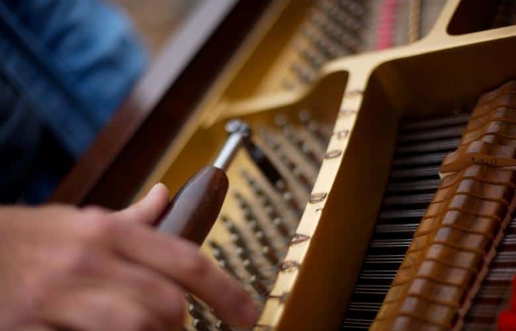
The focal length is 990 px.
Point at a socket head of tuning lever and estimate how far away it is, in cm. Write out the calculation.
Location: (253, 149)
Opposite edges: (225, 130), (284, 185)
Size in pixels = √((284 − 225)² + (185 − 130)²) = 81 px
Physical size ≈ 6.0 cm
Distance = focal length × physical size ÷ size in pixels = 990 × 6.0 ÷ 81 = 73.3 cm
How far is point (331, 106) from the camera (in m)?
0.781
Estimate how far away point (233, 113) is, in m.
0.807
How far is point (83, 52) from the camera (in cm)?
99.9
